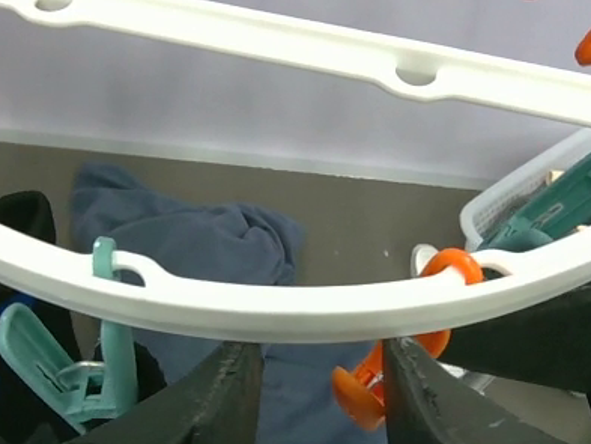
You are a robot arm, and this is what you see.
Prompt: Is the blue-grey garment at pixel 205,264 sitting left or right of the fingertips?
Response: left

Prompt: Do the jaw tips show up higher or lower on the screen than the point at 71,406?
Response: higher

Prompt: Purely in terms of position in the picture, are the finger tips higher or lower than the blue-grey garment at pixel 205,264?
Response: lower

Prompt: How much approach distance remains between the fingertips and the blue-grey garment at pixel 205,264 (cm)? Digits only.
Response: 26.2

